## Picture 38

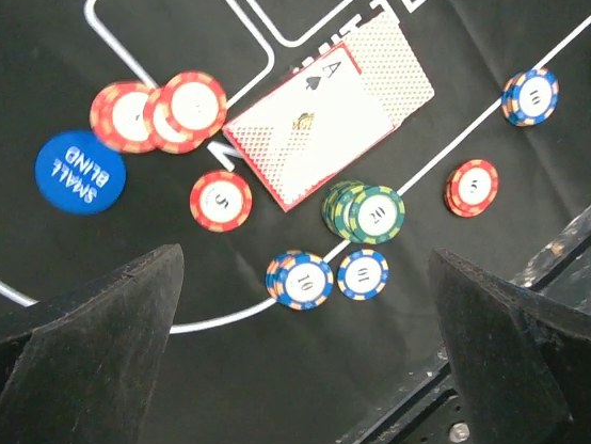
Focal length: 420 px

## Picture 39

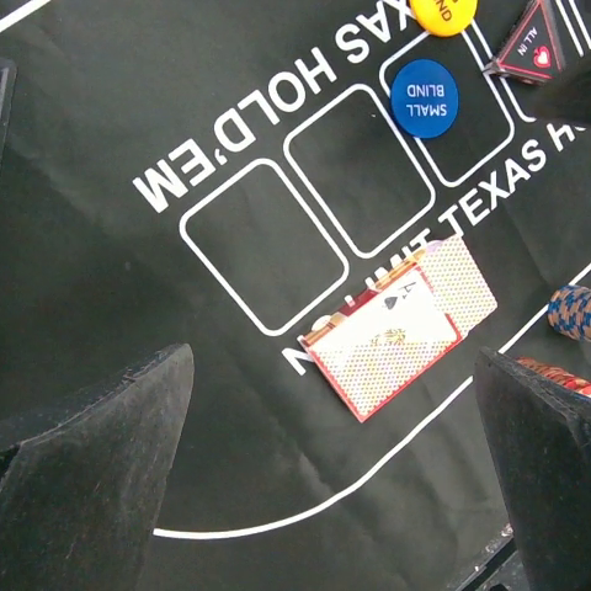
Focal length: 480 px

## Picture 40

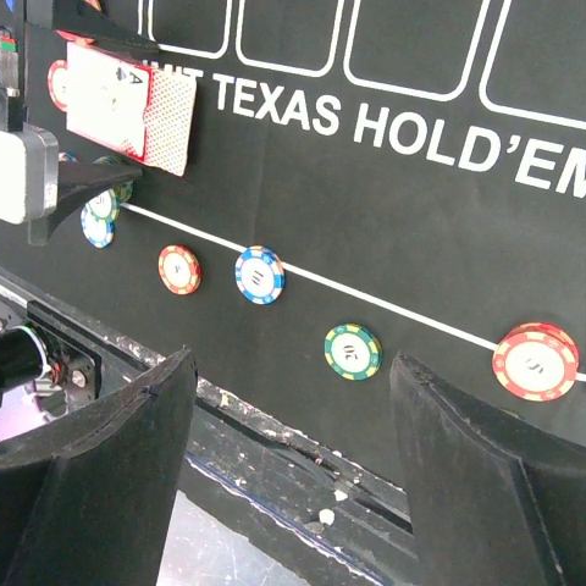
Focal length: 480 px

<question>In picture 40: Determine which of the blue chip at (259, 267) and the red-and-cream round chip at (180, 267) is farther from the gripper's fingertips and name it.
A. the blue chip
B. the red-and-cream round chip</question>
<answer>B</answer>
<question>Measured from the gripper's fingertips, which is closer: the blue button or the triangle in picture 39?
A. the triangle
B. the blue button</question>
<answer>B</answer>
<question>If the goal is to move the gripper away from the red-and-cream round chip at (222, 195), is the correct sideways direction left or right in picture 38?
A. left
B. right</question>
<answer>B</answer>
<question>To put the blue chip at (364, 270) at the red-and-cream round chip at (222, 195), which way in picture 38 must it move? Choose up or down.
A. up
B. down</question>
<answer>A</answer>
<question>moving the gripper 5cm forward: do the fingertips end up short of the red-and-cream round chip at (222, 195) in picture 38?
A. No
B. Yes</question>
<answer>B</answer>
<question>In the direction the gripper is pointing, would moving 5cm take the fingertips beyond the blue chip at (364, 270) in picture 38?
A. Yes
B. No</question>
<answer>B</answer>
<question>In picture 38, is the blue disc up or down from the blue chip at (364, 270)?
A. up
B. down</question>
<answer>A</answer>
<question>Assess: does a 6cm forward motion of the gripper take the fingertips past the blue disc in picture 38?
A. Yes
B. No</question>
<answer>B</answer>
